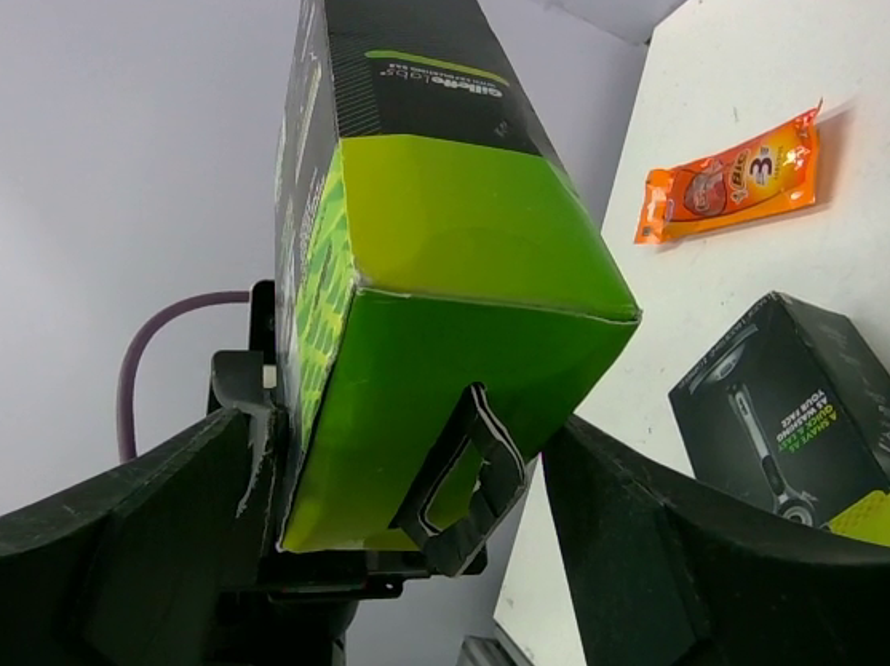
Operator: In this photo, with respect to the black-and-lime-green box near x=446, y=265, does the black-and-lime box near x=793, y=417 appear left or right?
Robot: right
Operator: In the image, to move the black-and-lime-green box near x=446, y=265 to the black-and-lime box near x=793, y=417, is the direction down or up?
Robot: down
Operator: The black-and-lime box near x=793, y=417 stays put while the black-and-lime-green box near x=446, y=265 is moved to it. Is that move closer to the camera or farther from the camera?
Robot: farther
